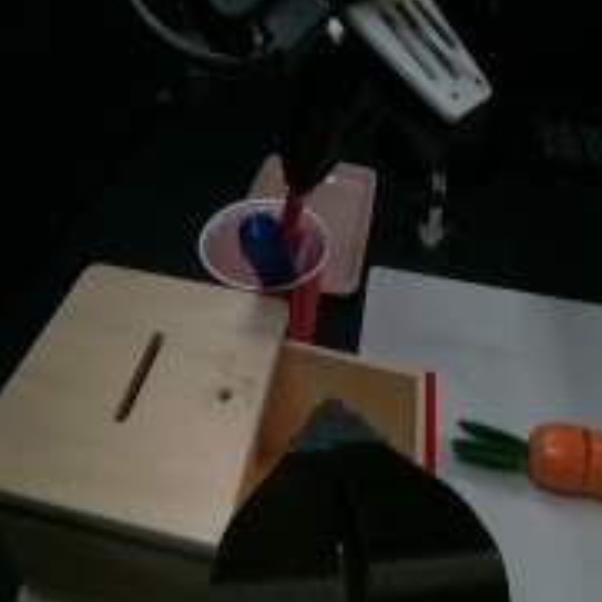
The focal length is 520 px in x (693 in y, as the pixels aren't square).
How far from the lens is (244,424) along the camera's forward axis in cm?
28.8

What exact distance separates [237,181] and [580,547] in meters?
0.510

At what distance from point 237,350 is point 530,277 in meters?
0.406

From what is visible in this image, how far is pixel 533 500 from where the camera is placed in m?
0.400

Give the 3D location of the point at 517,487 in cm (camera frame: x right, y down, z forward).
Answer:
(17.4, 11.3, 40.7)

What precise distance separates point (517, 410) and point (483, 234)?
228 mm

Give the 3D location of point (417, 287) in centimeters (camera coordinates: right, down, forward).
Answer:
(12.8, -1.1, 57.3)

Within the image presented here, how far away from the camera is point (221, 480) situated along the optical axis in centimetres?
26.6

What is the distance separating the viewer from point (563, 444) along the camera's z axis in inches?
15.52

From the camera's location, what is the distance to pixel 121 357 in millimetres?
317

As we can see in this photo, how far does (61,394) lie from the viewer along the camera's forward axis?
29.9 cm

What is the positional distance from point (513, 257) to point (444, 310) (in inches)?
5.17

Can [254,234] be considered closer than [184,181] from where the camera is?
Yes

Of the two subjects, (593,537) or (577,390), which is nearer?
(593,537)

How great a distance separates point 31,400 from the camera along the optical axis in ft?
0.967

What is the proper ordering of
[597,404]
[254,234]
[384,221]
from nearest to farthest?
[254,234]
[597,404]
[384,221]

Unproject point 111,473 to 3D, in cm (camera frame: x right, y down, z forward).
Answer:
(-9.8, 6.7, 26.7)

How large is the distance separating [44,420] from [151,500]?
7.6 centimetres

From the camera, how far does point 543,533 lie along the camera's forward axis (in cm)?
38.2

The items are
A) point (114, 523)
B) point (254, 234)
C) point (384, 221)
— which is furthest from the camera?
point (384, 221)

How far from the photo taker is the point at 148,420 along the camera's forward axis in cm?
28.8

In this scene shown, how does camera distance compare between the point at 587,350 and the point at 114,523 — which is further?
the point at 587,350

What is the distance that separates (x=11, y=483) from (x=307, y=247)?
9.68 inches
